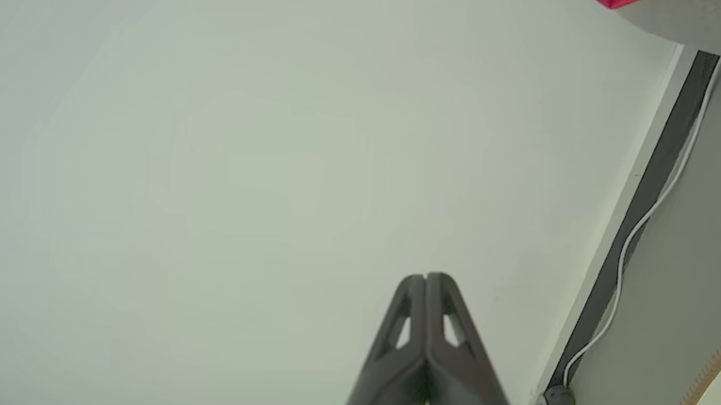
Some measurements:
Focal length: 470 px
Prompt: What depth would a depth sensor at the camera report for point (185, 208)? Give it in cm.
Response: around 65.5 centimetres

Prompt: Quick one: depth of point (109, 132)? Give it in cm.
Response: around 60.5 centimetres

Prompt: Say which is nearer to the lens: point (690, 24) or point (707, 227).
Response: point (690, 24)

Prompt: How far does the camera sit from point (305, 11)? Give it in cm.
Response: around 55.5 centimetres

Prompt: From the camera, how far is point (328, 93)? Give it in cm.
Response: around 59.7 centimetres

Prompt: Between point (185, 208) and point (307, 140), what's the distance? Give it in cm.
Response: around 19.2 centimetres

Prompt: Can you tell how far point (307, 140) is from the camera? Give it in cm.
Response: around 62.2 centimetres

